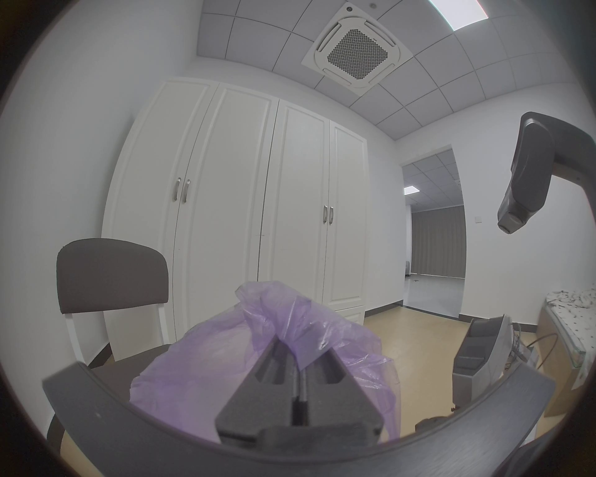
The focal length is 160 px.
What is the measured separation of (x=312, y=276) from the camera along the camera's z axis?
0.909m

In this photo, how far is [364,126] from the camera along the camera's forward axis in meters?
2.079

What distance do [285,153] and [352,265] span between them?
823 mm

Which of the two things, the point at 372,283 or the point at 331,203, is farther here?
the point at 372,283

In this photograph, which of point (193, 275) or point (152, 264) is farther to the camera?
point (193, 275)

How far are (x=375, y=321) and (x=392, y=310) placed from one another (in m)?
0.594

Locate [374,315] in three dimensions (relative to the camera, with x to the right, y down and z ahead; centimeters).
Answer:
(105.1, 103.6, 195.5)

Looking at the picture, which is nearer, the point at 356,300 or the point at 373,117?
the point at 356,300

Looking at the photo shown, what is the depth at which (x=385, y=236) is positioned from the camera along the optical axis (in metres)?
2.084

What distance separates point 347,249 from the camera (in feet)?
3.390

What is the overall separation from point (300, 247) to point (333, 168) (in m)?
0.574

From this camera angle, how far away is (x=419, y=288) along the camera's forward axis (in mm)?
3514

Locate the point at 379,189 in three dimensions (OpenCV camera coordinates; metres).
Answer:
(1.162, -0.716, 2.086)

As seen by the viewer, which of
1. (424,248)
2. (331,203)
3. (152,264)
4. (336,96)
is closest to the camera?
(152,264)

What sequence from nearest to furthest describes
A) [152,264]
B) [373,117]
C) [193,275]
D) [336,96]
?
[152,264]
[193,275]
[336,96]
[373,117]

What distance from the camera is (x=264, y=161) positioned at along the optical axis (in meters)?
0.801

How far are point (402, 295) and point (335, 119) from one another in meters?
2.859

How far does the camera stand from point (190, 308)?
62.1cm

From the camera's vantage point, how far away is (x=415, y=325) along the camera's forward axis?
58.89 inches

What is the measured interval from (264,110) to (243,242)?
800 mm

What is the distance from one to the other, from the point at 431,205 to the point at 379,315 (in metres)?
5.698

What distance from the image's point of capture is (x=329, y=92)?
5.630 feet

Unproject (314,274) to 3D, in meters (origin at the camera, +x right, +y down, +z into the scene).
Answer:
(0.095, 0.205, 0.916)
